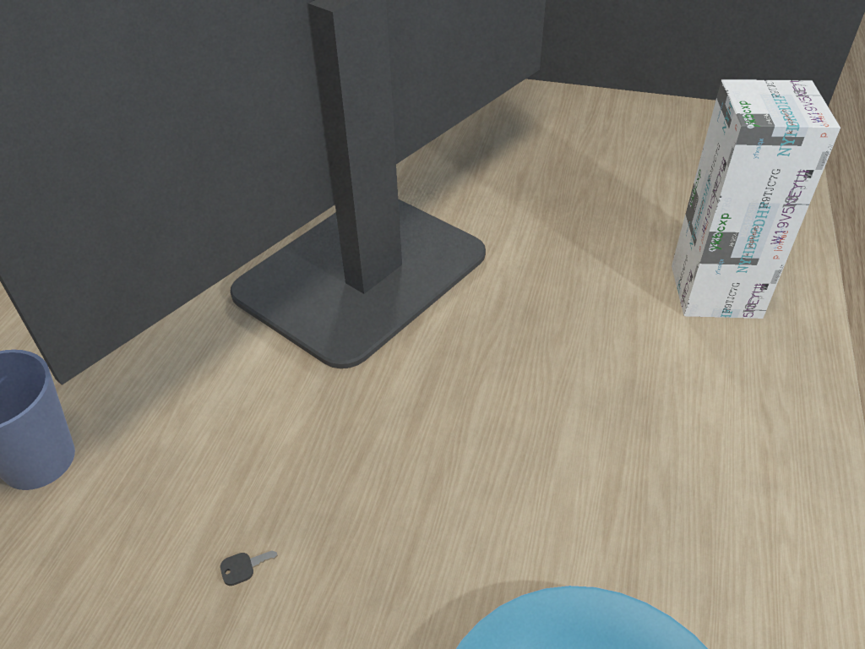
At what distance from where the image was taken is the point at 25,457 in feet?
1.829

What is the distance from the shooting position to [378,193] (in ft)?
2.203

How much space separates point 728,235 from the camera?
0.641 metres

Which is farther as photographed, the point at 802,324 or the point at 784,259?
the point at 802,324

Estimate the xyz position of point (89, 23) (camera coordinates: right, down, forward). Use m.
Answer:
(-0.195, -0.171, 0.432)

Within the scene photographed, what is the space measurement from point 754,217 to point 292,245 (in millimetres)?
437

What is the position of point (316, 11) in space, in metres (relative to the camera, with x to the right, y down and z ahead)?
(-0.083, -0.225, 0.545)

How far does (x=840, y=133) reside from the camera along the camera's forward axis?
8.408ft

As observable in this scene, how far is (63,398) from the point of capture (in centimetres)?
65.4

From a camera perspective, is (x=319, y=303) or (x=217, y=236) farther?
(x=319, y=303)

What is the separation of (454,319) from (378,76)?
23.1 cm

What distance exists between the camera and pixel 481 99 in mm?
781

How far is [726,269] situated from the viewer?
2.188 ft

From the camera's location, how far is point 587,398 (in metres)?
0.644

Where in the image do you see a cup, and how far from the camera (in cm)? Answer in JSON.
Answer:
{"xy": [36, 429], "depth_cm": 54.9}

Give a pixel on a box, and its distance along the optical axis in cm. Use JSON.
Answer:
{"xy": [750, 194], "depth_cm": 61.1}

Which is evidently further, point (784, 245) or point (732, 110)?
point (784, 245)

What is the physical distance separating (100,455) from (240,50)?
33.5cm

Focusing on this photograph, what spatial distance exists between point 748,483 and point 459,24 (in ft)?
1.530
